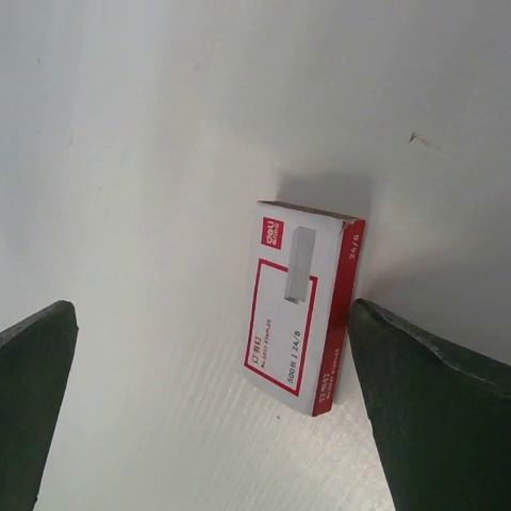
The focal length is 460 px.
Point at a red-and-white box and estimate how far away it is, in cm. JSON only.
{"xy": [309, 240], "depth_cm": 15.0}
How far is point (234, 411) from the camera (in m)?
0.197
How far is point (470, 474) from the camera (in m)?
0.080
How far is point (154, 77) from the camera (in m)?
0.219
